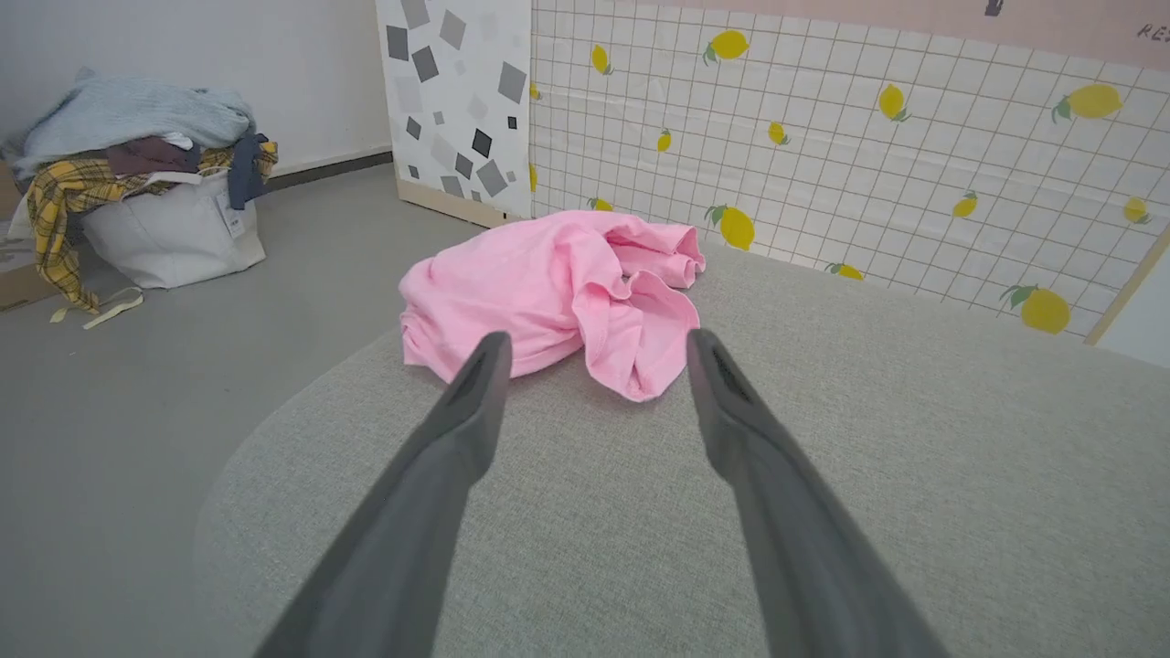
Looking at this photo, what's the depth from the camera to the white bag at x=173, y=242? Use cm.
Depth: 97.2 centimeters.

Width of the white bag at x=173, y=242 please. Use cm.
Around 21.2 centimeters across.

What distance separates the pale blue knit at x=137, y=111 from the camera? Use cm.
Approximately 86.4 centimeters.

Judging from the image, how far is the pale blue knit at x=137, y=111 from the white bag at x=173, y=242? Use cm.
It comes to 27.7 centimeters.

